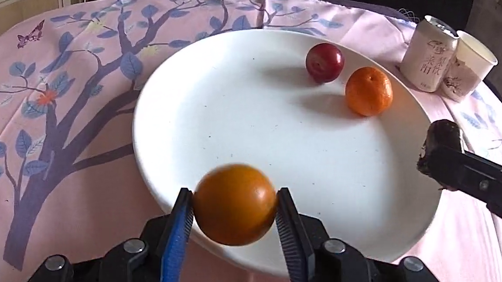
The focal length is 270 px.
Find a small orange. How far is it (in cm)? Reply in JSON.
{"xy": [368, 92], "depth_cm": 22.1}
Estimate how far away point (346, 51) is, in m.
0.277
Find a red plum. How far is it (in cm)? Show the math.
Pixel: (325, 62)
Edge pixels: (315, 44), (333, 80)
Span in the image = √((333 − 315)² + (80 − 44)²) = 40 px
True span ≈ 4.0 cm
Distance from the camera = focal length × true span / span in the image = 270 × 4.0 / 40 = 27.0 cm
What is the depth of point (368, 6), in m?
0.490
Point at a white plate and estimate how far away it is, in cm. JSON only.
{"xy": [220, 113], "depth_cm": 23.1}
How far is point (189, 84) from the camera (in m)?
0.237
